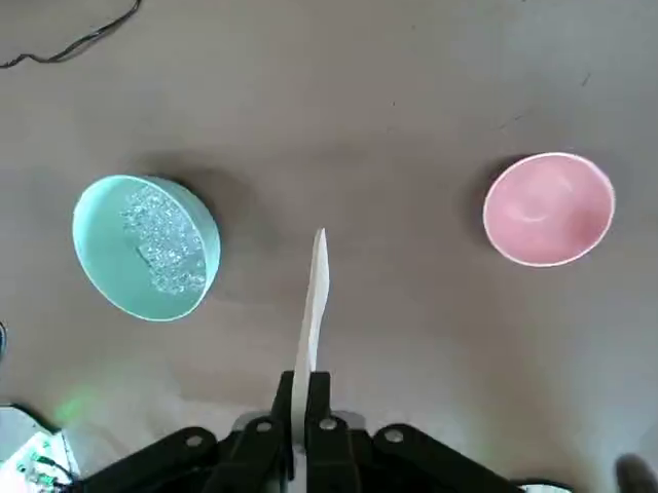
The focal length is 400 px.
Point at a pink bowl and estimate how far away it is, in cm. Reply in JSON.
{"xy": [549, 207], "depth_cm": 44.3}
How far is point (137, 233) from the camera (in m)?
0.566
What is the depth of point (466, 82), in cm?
42.8
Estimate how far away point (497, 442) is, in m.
0.585
